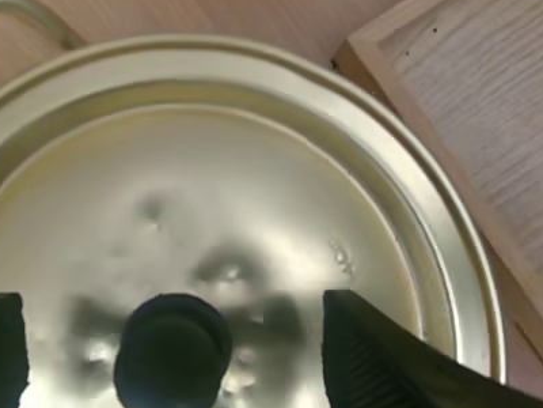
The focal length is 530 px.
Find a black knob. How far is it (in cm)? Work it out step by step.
Pixel: (173, 361)
Endpoints: (120, 344), (222, 378)
Size in the image = √((222 - 120)² + (378 - 344)²) = 108 px
Physical size ≈ 2.3 cm
Distance = focal length · physical size / size in the image = 530 · 2.3 / 108 = 11.3 cm
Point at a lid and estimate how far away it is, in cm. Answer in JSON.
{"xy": [234, 181], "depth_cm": 14.7}
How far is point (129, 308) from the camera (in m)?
0.138
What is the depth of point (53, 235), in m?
0.145
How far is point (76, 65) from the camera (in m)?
0.145
